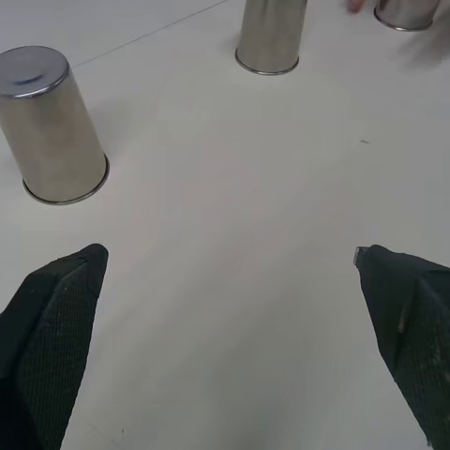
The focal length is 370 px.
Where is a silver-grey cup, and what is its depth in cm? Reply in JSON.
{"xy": [29, 84], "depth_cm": 19.9}
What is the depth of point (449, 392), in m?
0.064
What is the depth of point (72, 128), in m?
0.223
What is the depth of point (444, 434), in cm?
6.5
